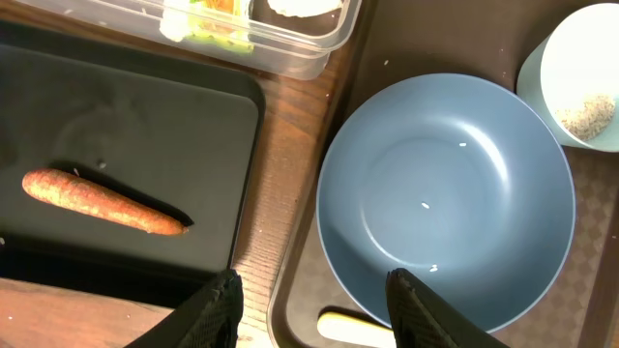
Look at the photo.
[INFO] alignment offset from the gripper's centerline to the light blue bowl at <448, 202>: Right 4.9in and down 3.0in
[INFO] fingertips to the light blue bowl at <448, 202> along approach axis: 6.8in
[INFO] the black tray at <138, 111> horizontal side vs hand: Left
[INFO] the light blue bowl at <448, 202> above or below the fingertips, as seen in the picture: Above
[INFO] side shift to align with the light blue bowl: Right 4.9in
